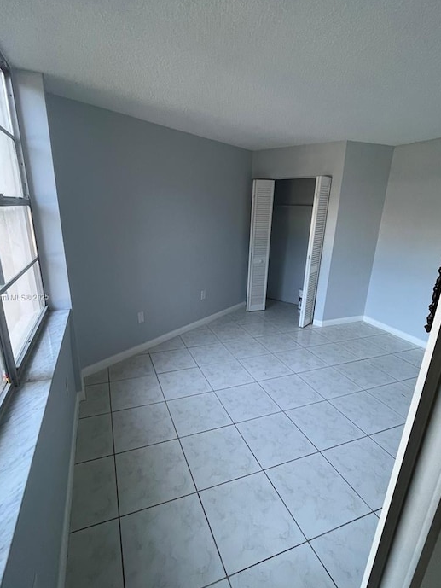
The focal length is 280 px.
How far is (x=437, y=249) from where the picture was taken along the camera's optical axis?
3342 millimetres

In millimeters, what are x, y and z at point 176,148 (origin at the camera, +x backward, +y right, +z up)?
(-3070, -484, 1589)

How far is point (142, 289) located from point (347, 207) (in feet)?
9.07

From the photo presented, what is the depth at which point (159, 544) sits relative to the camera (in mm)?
1381

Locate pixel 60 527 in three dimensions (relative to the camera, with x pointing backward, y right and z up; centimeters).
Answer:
(-128, -76, -111)

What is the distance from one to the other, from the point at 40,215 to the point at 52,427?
1.45 meters

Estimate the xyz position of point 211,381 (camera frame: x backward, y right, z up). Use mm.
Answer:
(-2716, -88, -861)

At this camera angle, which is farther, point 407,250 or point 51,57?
point 407,250

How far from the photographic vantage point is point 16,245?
166 cm

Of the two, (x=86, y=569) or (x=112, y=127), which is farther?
(x=112, y=127)

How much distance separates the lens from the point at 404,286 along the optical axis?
3.72m

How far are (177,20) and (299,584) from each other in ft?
8.33

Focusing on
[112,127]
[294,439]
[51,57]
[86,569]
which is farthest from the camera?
[112,127]

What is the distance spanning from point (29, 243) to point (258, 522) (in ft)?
7.40

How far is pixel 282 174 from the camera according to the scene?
3963mm

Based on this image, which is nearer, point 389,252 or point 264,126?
point 264,126

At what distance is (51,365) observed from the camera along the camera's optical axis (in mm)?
1427

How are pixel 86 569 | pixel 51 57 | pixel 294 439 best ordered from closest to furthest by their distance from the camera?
1. pixel 86 569
2. pixel 51 57
3. pixel 294 439

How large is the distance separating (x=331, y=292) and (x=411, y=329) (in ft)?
3.48

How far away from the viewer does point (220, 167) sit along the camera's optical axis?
3657 millimetres

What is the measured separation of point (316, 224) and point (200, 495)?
10.4ft

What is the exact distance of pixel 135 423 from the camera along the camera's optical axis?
214cm

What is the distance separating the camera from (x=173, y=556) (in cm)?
133
